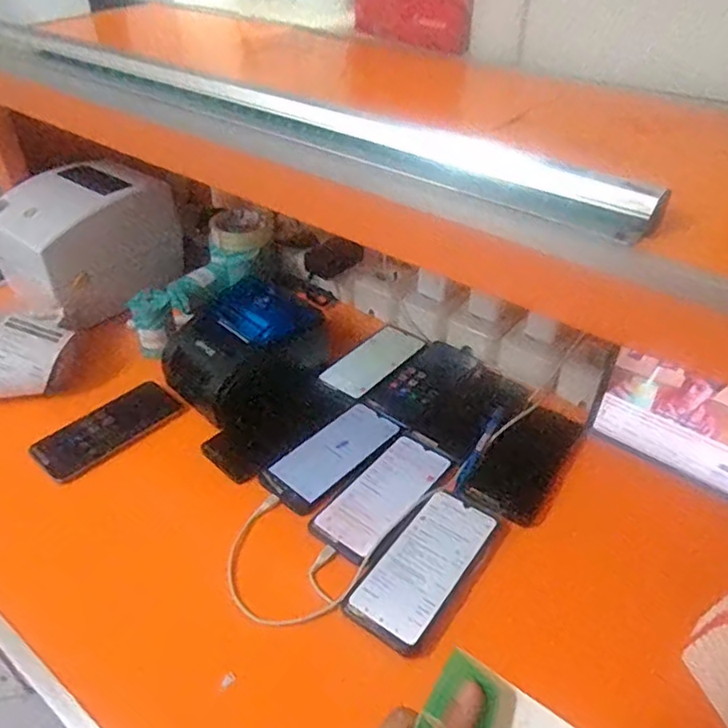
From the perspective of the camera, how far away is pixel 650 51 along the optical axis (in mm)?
623

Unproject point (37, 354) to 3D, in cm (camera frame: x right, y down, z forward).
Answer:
(-40.8, -1.2, 76.4)

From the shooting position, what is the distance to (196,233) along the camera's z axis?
901 mm

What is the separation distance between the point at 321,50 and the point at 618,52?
602 mm

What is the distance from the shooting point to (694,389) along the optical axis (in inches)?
24.04

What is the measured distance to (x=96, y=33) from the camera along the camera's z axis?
969 millimetres

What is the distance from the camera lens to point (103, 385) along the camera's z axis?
780 mm

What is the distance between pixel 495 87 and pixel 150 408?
57.0 cm

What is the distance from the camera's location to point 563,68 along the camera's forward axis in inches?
26.94

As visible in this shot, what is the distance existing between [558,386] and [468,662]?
53.4 centimetres

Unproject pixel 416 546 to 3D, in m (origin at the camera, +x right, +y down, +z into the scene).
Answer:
(0.050, 0.173, 0.579)

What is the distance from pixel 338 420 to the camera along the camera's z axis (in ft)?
2.366

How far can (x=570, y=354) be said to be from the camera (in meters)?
0.759

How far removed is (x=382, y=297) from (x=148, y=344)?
12.82 inches

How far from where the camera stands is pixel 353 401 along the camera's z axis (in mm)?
746

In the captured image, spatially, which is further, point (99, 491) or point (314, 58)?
point (314, 58)

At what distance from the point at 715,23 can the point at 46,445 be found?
0.818 m

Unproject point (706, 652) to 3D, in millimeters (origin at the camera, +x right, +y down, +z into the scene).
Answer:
(260, 220, 466)

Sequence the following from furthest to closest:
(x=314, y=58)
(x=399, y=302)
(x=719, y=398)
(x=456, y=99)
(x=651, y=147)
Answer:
(x=314, y=58) > (x=399, y=302) > (x=456, y=99) > (x=651, y=147) > (x=719, y=398)

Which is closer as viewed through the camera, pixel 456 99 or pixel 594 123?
pixel 594 123

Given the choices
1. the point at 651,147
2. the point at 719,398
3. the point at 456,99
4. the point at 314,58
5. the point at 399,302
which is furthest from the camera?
the point at 314,58

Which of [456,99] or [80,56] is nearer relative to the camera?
[80,56]

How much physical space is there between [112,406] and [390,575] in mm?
410
